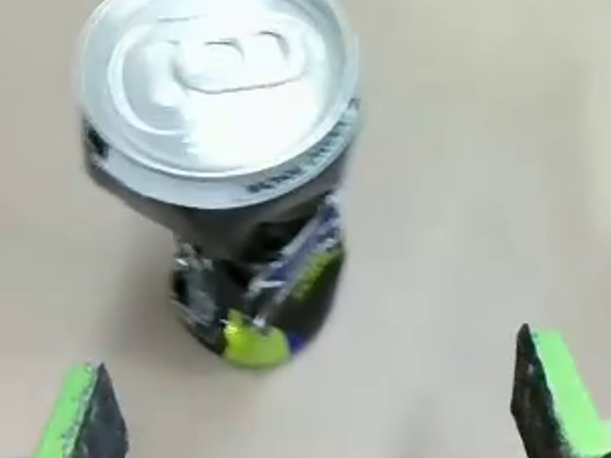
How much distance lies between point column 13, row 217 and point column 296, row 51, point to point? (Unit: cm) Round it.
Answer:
About 17 cm, straight-line.
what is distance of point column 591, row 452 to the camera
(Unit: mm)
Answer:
Somewhere near 106 mm.
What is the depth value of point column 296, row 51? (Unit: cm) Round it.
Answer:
The depth is 14 cm.
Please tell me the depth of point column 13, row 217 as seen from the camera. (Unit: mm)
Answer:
That's 260 mm.
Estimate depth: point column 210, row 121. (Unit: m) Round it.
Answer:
0.13 m from the camera.
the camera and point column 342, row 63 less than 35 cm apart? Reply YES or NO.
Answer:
YES
